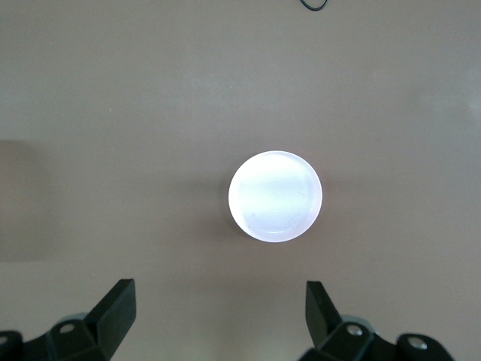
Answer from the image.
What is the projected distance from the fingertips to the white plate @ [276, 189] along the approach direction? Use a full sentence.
Along where the gripper points, the separation between its tips and the white plate @ [276, 189] is 0.426 m.

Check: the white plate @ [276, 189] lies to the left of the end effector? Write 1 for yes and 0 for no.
0

